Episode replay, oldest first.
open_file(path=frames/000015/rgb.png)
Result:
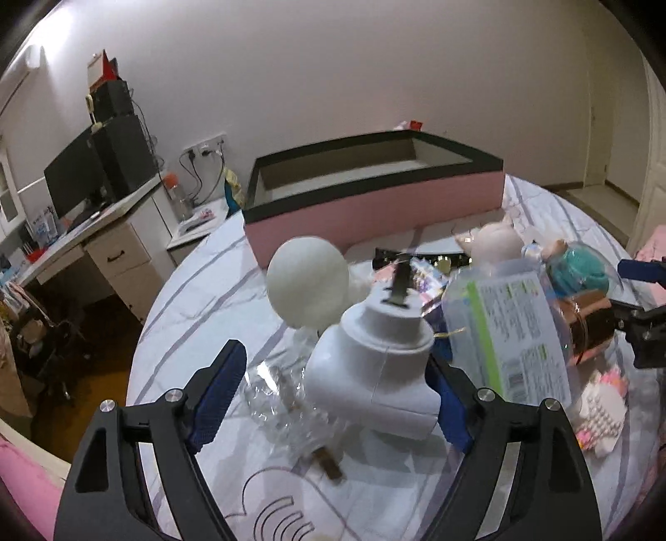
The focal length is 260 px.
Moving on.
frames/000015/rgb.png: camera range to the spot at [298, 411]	12 cm.
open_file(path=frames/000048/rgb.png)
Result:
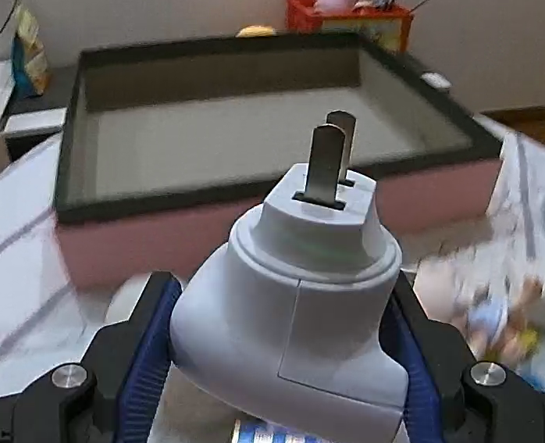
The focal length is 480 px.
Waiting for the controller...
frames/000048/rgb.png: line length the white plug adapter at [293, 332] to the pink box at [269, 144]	30 cm.
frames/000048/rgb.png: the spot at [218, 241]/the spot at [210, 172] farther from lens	The spot at [210, 172].
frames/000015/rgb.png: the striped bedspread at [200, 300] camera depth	21 cm.
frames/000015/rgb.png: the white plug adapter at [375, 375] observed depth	8 cm.
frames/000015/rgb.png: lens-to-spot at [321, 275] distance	13 cm.
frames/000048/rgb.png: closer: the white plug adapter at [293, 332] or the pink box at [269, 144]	The white plug adapter.
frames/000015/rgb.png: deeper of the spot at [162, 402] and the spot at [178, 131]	The spot at [178, 131].
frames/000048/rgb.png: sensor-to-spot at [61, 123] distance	101 cm.
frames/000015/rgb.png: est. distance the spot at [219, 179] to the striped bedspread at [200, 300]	123 cm.
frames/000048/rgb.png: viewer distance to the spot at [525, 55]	174 cm.
